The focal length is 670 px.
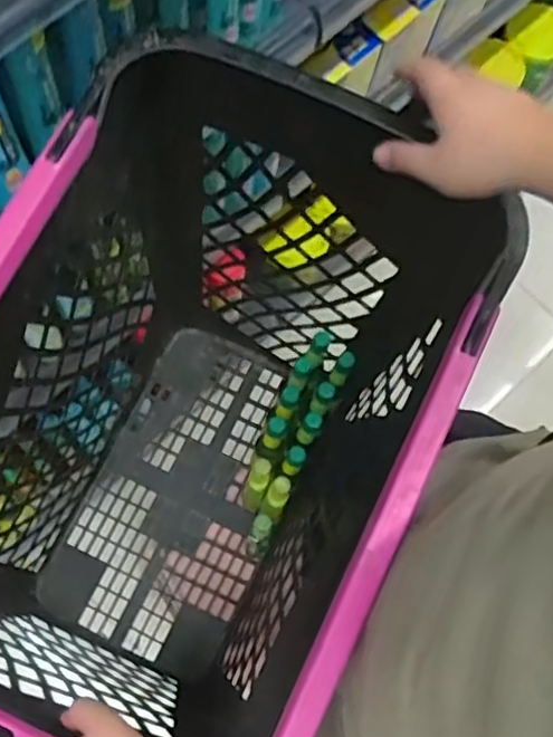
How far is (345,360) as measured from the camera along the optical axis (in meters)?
0.794

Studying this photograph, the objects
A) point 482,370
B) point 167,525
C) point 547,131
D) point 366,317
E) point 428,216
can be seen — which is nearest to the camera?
point 547,131

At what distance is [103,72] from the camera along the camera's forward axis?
0.582 meters

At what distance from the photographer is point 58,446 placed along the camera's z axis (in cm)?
83.0

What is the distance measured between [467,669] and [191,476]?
0.657m

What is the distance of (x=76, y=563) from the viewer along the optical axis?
2.775 ft

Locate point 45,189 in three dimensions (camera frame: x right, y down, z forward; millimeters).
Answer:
(-181, -134, 540)

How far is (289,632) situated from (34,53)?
1.771 ft

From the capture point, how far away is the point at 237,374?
0.983m

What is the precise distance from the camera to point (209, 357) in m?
0.981

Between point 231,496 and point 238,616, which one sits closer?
point 238,616

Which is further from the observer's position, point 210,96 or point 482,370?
point 482,370

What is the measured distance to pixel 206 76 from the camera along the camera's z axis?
0.700 m

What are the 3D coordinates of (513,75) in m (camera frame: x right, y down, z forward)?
(0.483, -0.586, 1.584)

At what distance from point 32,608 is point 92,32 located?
2.106ft

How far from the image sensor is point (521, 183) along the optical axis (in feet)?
1.694

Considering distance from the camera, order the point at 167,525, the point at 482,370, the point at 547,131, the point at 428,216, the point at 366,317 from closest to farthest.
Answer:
1. the point at 547,131
2. the point at 428,216
3. the point at 366,317
4. the point at 167,525
5. the point at 482,370

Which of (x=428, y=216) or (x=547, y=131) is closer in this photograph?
(x=547, y=131)

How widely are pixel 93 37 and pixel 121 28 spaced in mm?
61

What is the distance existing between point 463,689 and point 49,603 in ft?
2.221

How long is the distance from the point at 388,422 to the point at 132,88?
0.457m

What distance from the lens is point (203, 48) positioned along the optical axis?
1.976 ft

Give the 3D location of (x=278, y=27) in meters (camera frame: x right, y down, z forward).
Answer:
(-0.003, -0.356, 0.806)
